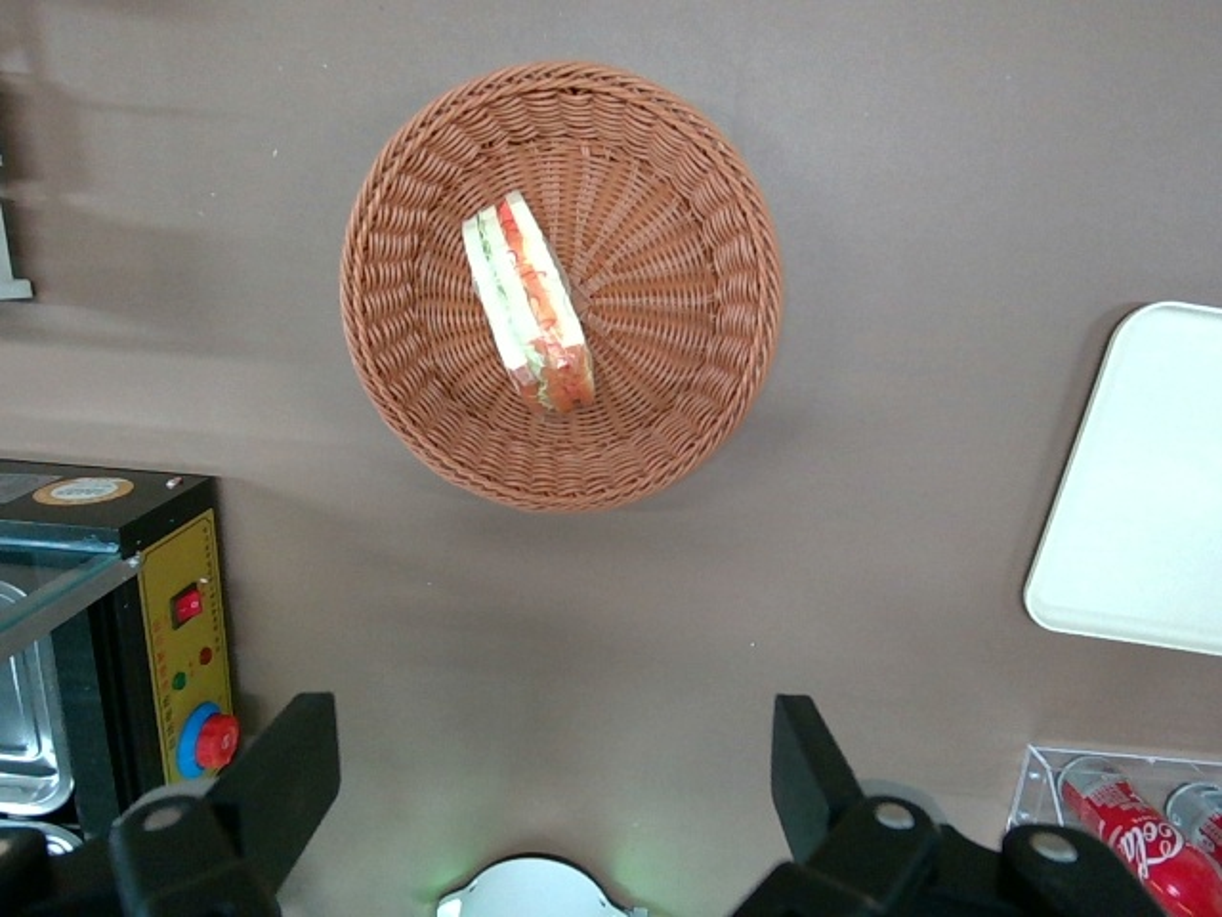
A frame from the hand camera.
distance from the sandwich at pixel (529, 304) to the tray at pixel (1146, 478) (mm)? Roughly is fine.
~488 mm.

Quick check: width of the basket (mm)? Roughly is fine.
~292 mm.

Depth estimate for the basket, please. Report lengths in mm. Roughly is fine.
~536 mm.

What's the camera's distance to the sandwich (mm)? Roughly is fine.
~445 mm.

